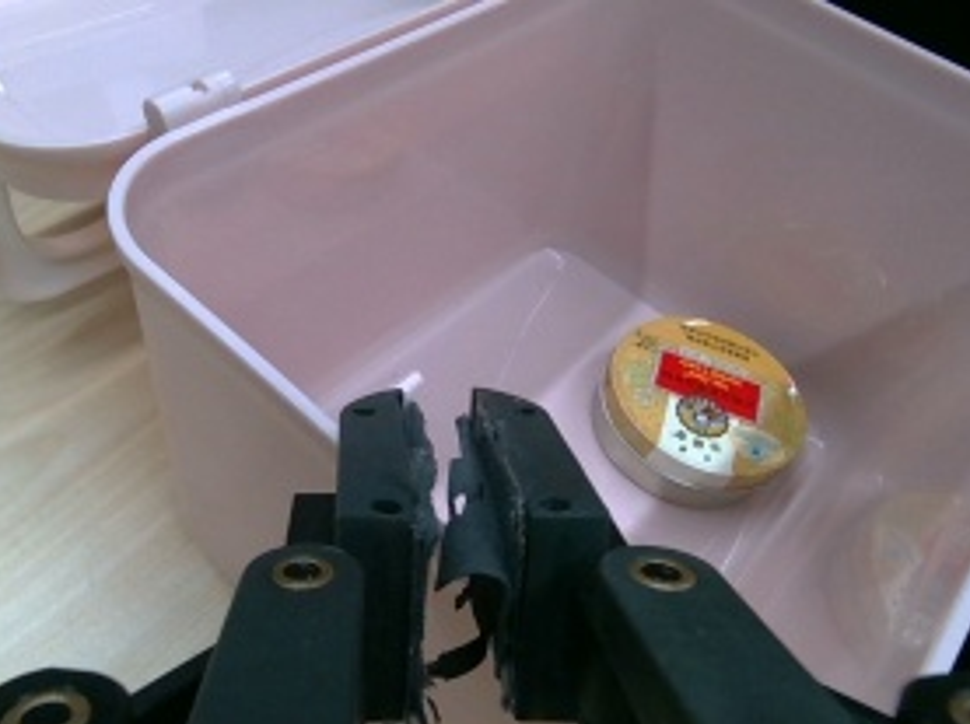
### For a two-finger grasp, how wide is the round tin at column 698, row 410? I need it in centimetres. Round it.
I'd estimate 7 cm.

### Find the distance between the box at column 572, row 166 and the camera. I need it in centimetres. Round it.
It's about 29 cm away.

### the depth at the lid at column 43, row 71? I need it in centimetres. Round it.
I'd say 24 cm.

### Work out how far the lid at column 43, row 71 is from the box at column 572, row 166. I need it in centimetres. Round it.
They're about 19 cm apart.

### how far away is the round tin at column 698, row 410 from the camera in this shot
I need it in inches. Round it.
10 in from the camera.

